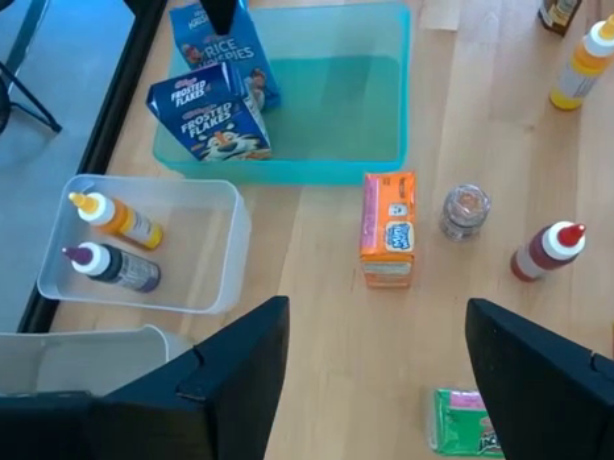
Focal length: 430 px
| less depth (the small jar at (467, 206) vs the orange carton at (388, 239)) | orange carton |
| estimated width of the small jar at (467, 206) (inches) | 1.5 |
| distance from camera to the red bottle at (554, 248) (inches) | 12.8 |
